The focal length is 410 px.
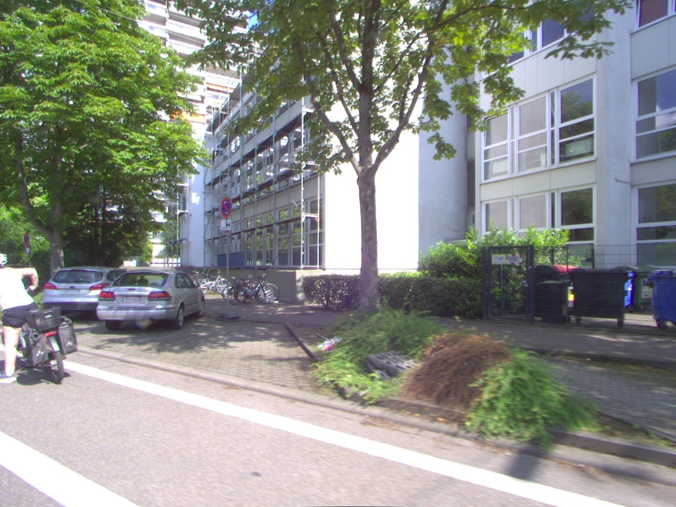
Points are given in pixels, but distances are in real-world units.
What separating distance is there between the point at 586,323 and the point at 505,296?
209 centimetres

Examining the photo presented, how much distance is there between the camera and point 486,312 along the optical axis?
1091 centimetres

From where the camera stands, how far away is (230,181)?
2965 centimetres

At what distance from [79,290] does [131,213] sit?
1084 cm

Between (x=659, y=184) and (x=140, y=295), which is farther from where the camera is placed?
(x=659, y=184)

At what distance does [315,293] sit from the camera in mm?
14052

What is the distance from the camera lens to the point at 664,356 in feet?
23.0

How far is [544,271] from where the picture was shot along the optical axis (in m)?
11.5

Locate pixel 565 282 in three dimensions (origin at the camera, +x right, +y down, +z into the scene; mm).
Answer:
(5567, 682, 9944)

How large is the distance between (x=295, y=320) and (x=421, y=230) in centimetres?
928

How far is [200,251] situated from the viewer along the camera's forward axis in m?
32.1

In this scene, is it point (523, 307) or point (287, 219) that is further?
point (287, 219)

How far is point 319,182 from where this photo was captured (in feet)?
55.8

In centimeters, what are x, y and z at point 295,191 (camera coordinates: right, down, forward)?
(-200, -280, 1950)

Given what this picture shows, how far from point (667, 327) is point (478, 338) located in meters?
4.26

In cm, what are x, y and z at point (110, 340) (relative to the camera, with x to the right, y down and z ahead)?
(-468, 173, 865)

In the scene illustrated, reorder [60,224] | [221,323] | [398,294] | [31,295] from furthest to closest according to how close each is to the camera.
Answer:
1. [60,224]
2. [398,294]
3. [221,323]
4. [31,295]

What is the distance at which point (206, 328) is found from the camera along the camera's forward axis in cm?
1046

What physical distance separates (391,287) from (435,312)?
4.86ft

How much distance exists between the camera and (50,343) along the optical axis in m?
5.98

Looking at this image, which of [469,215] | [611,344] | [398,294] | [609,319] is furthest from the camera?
[469,215]

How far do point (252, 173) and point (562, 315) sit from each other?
20.6 metres

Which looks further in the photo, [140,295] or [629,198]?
[629,198]
